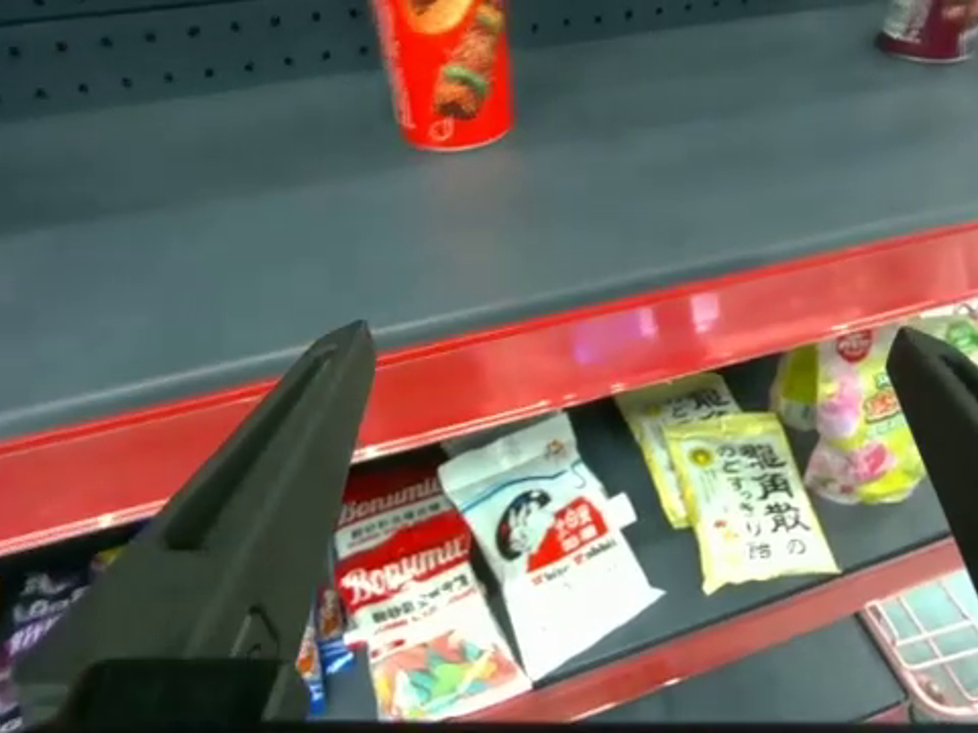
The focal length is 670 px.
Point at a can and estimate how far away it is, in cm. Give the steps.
Location: (445, 43)
Opposite edges: (388, 77), (507, 67)
Apparent size = √((507 − 388)² + (77 − 67)²) = 119 px
True size ≈ 6.5 cm
Depth = focal length × true size ÷ apparent size = 670 × 6.5 ÷ 119 = 36.6 cm
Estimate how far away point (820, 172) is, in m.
0.350
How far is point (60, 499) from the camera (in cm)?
24.3
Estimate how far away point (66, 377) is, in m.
0.252
